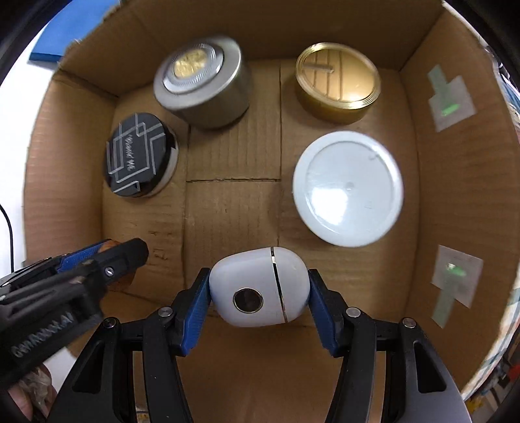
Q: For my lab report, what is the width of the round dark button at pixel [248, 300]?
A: 1.5 centimetres
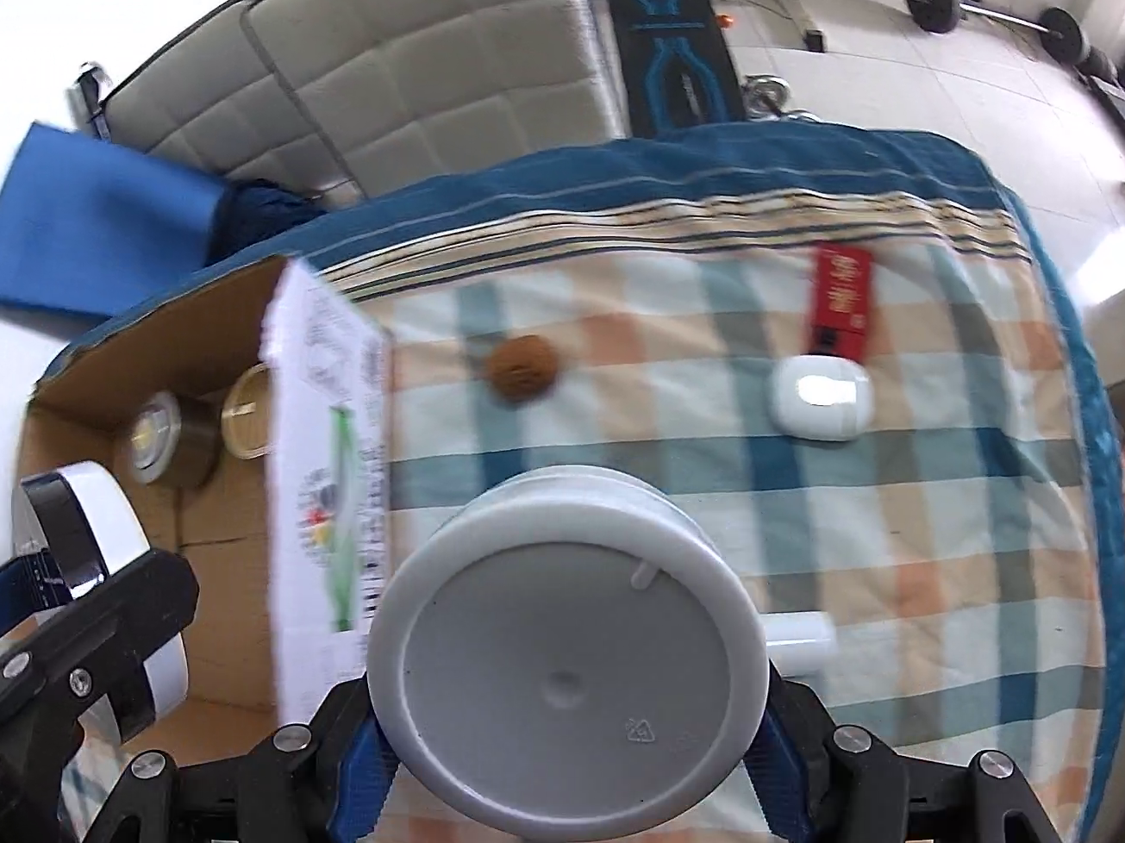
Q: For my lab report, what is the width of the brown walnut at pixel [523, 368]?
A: 4.1 centimetres
